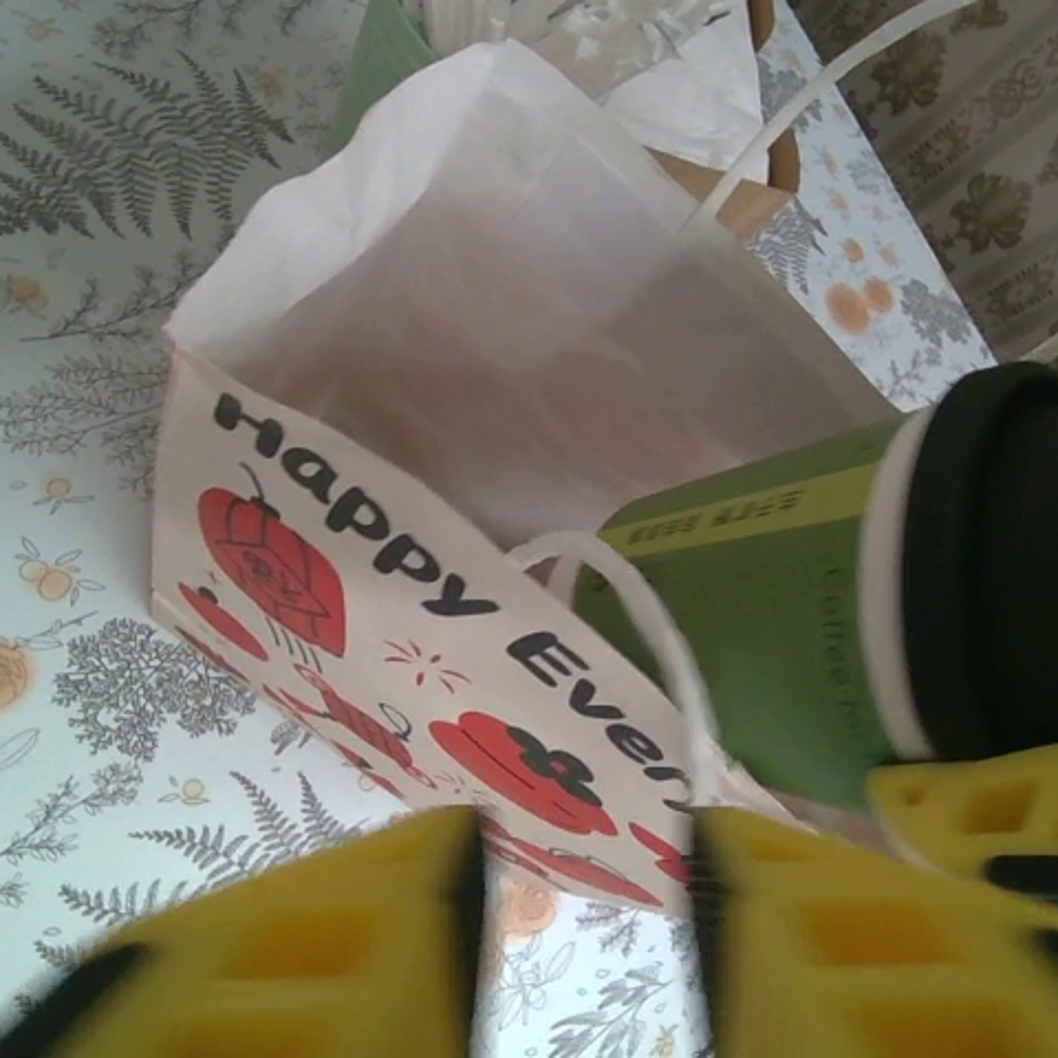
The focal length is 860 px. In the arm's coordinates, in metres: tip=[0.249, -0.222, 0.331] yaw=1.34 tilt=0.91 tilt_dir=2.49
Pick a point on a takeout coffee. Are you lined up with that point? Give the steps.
Takeout coffee: pixel (787, 620)
Where the gripper would land if lowered vertically: (241, 847)
Gap right in the picture ≈ 0.049 m
Gap up in the picture ≈ 0.035 m
Picture right, in the arm's axes = (cos(yaw), sin(yaw)) = (cos(1.34), sin(1.34)) = (0.229, 0.973)
Picture up, in the arm's axes = (-sin(yaw), cos(yaw)) = (-0.973, 0.229)
Move = gap right × picture right + gap up × picture up = 0.049 × (0.229, 0.973) + 0.035 × (-0.973, 0.229) = (-0.023, 0.056) m
Goal = tip + move = (0.249, -0.222) + (-0.023, 0.056) = (0.226, -0.166) m
Length of the move = √((-0.023)² + 0.056²) = 0.061 m
Lined up (within 0.02 m)? 0.061 ≥ 0.02, so no
